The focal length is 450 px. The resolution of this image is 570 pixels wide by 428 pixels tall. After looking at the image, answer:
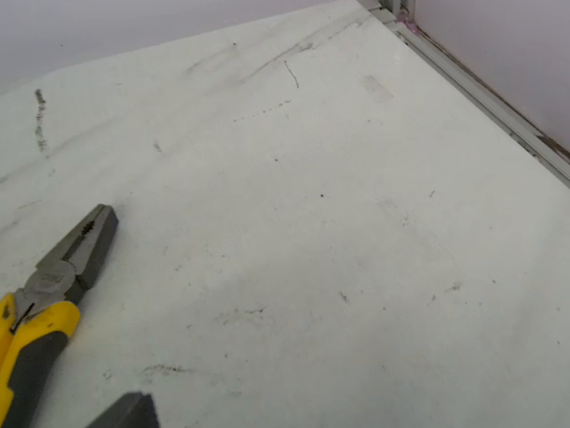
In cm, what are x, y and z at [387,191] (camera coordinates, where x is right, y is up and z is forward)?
(6.3, 1.4, 26.4)

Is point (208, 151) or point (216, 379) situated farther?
point (208, 151)

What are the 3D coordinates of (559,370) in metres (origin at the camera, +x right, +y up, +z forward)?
(0.122, -0.065, 0.190)

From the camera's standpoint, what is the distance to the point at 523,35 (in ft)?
1.028

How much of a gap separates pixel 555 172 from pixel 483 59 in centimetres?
14.2

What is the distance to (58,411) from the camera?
0.211 metres

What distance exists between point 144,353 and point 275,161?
0.408 ft

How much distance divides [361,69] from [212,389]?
23.9 centimetres

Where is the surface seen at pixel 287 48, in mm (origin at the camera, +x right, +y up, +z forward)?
(4, 132, 372)

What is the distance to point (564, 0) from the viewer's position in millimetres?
268

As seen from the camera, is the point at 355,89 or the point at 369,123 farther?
the point at 355,89

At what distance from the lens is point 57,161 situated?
30.6cm

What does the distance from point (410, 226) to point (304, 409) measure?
104mm

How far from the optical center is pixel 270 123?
0.312m

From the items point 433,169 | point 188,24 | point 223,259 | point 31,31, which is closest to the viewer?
point 223,259

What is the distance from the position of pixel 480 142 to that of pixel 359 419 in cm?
18.1

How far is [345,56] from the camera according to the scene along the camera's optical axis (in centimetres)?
35.7

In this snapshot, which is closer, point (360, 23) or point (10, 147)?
point (10, 147)

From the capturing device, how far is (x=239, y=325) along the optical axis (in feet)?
0.733

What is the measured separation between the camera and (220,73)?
354 millimetres

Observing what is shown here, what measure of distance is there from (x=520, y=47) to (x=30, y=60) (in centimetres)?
39.0

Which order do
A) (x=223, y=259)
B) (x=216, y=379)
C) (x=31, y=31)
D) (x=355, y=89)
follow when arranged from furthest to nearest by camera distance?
1. (x=31, y=31)
2. (x=355, y=89)
3. (x=223, y=259)
4. (x=216, y=379)

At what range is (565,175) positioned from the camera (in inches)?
10.51
